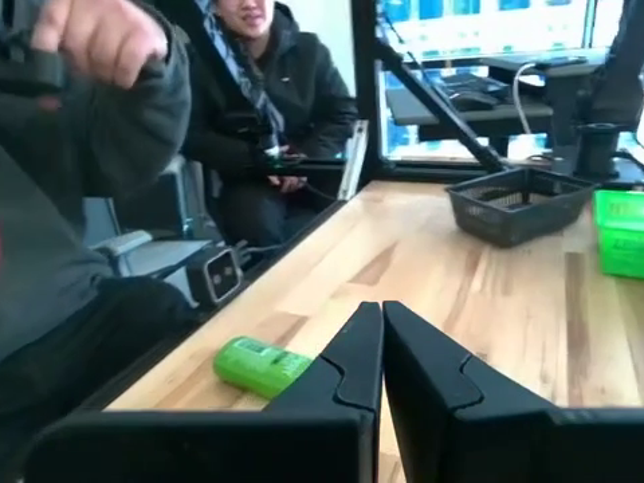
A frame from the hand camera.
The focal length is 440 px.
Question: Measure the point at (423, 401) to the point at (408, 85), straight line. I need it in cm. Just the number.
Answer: 73.5

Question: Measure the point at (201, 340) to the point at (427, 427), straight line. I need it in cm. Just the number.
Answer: 36.9

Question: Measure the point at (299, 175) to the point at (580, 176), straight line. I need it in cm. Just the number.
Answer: 51.6

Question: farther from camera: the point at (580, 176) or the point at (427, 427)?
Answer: point at (580, 176)

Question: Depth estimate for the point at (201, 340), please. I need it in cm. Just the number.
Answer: 40.9

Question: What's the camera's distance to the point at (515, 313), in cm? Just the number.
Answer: 39.5

